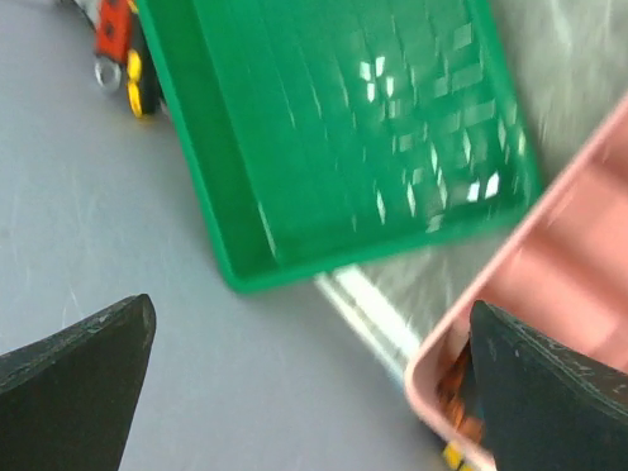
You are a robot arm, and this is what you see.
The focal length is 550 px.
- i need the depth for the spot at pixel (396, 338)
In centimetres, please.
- 45.0 cm.
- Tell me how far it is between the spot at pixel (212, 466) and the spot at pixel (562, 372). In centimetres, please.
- 26.9 cm.
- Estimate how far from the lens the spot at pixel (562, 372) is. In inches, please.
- 3.6 in.
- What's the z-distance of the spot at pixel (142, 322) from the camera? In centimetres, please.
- 14.2 cm.
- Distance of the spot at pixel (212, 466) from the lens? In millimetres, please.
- 315 mm.
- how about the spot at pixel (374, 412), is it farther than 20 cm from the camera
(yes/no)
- Yes.
